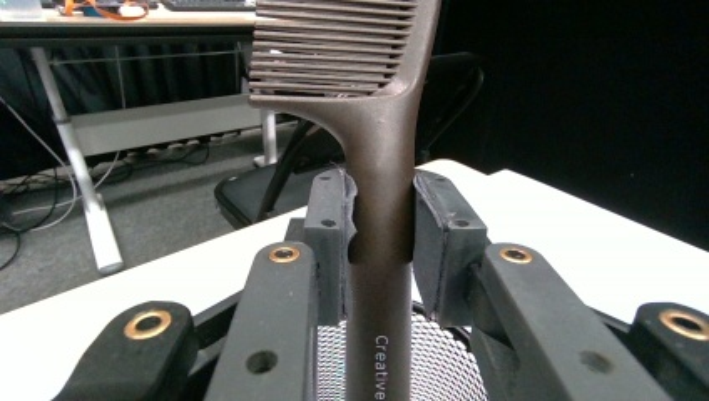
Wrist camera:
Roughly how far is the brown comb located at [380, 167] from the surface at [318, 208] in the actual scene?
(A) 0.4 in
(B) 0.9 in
(B)

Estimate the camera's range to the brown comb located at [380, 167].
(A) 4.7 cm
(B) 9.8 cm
(B)

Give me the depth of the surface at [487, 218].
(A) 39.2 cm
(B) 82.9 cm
(A)

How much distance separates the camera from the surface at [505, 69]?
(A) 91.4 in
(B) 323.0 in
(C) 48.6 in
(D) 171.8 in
(C)

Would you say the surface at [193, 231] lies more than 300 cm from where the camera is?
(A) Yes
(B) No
(B)

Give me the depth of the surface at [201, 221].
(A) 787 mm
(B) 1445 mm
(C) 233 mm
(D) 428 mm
(B)

